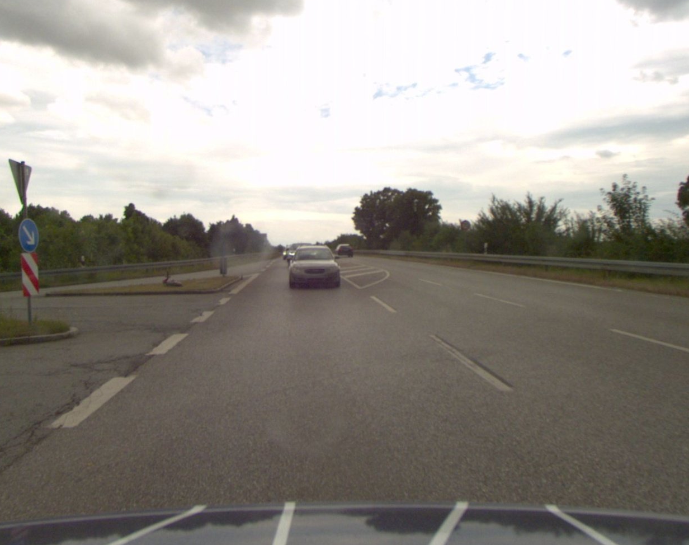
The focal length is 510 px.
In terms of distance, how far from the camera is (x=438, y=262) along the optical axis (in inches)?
1315

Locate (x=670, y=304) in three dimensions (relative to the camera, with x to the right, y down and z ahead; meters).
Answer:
(7.26, 0.68, 12.47)

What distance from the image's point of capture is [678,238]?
1669 centimetres

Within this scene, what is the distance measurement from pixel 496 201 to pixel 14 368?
1035 inches

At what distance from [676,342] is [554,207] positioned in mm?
21351

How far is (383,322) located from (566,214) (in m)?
22.1

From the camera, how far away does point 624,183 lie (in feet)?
63.5

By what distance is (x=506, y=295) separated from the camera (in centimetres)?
1503

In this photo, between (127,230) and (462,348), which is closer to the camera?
(462,348)

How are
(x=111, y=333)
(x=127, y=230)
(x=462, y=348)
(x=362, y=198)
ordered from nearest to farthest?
(x=462, y=348)
(x=111, y=333)
(x=127, y=230)
(x=362, y=198)

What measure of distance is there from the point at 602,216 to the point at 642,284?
17.1 ft

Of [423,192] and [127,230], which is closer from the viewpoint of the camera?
[127,230]

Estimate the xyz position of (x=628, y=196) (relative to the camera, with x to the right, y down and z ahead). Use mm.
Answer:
(10101, -2779, 19550)

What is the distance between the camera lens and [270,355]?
299 inches

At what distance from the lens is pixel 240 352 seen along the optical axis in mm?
7890

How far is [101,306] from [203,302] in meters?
2.91

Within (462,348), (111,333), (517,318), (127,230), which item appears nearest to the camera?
(462,348)

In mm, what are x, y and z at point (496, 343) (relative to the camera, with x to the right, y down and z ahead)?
(2298, 1089, 8300)

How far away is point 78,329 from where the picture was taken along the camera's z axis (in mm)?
10155

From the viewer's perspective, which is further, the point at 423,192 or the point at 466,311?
the point at 423,192

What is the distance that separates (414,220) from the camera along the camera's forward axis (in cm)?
6543

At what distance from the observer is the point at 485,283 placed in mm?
18554

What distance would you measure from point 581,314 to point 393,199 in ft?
197
